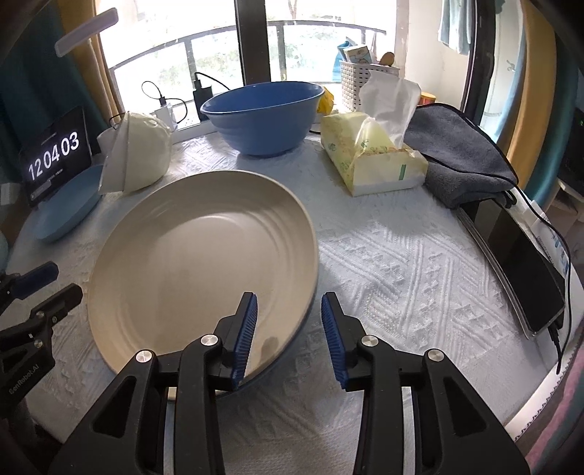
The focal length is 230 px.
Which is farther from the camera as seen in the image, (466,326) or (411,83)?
(411,83)

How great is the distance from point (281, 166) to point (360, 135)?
0.347 feet

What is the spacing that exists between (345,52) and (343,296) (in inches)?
16.15

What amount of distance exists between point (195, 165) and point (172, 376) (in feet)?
0.977

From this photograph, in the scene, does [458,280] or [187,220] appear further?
[187,220]

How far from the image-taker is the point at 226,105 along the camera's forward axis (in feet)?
0.955

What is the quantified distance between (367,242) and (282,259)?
2.95 inches

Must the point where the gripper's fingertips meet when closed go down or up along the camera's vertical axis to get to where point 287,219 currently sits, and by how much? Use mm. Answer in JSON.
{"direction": "up", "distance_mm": 51}

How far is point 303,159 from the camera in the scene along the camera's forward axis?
279mm

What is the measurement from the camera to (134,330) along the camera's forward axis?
0.133 metres

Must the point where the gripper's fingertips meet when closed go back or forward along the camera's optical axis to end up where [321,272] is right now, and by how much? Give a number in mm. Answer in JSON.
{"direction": "forward", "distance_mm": 38}

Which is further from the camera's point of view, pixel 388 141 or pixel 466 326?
pixel 388 141

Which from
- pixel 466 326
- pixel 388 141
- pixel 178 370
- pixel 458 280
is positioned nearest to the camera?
pixel 178 370

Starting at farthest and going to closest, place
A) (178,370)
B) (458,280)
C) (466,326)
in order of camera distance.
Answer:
1. (458,280)
2. (466,326)
3. (178,370)

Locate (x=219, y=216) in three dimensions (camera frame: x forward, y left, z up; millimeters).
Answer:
(200, 64, 21)

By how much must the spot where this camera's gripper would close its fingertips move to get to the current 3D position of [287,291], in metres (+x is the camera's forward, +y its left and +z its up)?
(0.014, 0.002, 0.003)

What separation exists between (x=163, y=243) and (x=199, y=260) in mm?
47

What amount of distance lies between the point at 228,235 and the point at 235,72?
1.934 m

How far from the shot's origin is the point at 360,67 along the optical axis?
0.971 feet

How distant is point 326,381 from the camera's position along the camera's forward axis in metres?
0.115

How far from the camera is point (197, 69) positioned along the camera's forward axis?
1365 mm

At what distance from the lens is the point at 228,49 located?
4.251ft

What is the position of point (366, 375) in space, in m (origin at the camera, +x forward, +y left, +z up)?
(0.064, -0.027, -0.047)

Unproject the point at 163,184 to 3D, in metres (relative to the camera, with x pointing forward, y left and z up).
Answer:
(0.272, 0.173, 0.076)

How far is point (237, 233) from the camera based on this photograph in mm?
186

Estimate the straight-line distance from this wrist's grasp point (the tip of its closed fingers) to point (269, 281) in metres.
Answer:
0.030

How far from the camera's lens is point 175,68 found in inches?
50.94
